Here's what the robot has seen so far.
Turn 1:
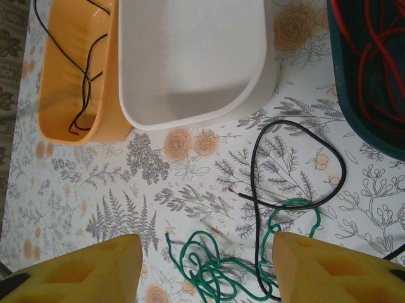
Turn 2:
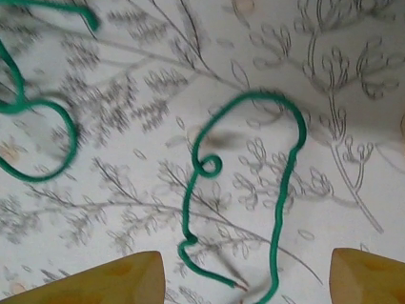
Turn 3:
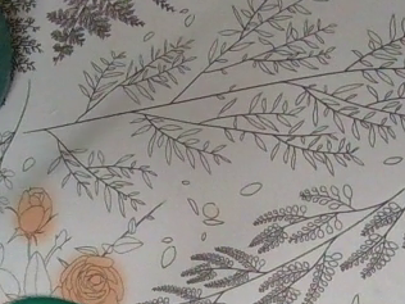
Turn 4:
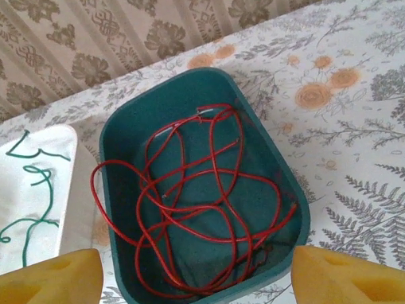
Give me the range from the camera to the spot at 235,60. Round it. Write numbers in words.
Forty-four centimetres.
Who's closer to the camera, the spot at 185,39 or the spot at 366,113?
The spot at 366,113.
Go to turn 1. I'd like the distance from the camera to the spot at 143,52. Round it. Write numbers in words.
Twenty-nine centimetres.
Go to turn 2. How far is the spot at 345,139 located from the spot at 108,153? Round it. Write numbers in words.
Ten centimetres.
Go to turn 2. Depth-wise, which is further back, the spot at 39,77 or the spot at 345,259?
The spot at 39,77.
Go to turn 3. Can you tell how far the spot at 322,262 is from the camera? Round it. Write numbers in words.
Eighteen centimetres.
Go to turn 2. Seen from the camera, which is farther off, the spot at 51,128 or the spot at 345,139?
The spot at 51,128.
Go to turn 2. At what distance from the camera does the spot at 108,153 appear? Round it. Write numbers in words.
Seventeen centimetres.
